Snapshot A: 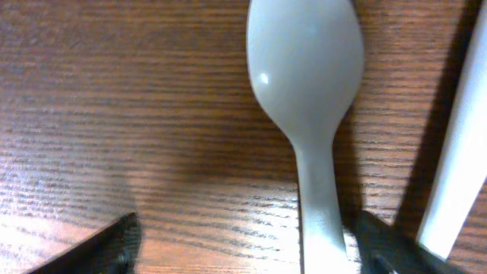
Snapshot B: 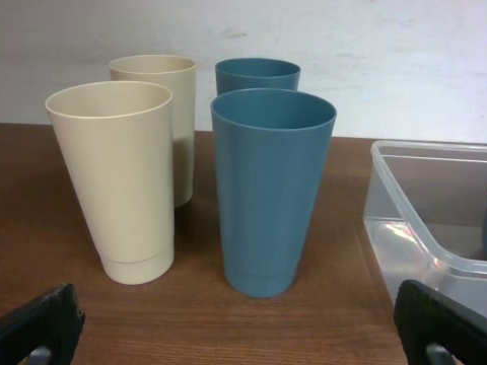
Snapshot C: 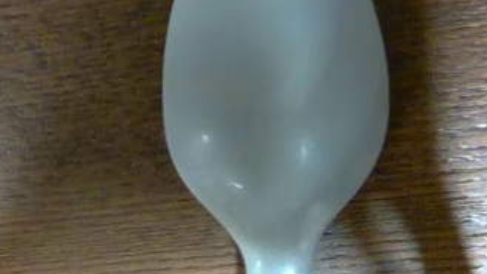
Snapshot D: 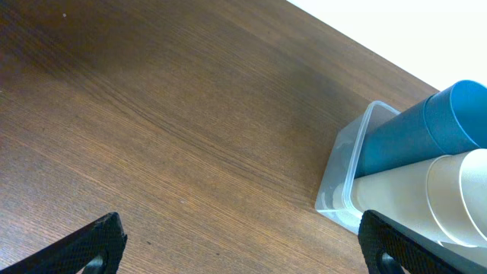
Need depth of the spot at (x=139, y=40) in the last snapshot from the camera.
421 mm
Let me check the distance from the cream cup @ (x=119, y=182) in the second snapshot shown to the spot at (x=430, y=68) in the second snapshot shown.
550 mm
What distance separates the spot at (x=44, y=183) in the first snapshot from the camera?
94 mm
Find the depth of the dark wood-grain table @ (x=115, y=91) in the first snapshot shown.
84 mm
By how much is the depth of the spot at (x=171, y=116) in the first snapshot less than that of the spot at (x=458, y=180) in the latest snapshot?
132 mm
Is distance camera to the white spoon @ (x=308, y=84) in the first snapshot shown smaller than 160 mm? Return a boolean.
true
